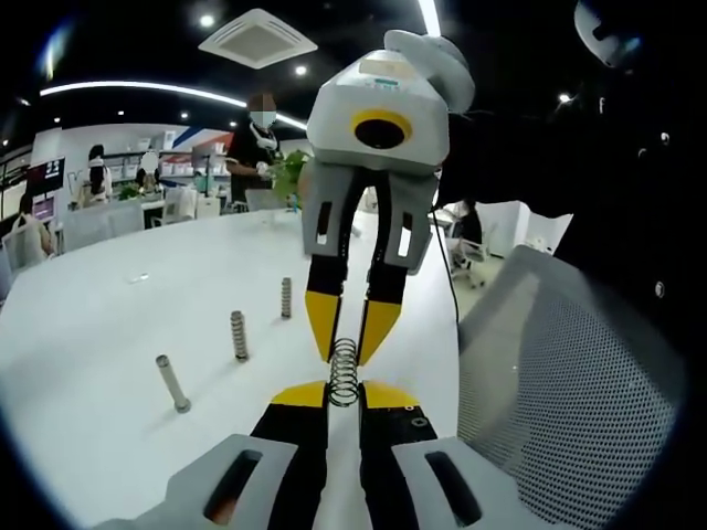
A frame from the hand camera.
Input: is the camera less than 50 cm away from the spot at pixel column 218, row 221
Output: No
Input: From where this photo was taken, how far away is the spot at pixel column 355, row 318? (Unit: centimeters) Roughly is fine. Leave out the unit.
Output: 34
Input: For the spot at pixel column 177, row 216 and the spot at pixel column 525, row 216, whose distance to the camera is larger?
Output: spot at pixel column 525, row 216
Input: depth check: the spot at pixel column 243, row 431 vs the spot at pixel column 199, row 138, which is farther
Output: spot at pixel column 199, row 138
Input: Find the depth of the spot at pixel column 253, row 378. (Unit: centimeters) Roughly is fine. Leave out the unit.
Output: 20
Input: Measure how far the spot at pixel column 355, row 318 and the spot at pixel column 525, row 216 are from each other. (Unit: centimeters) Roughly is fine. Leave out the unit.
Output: 470
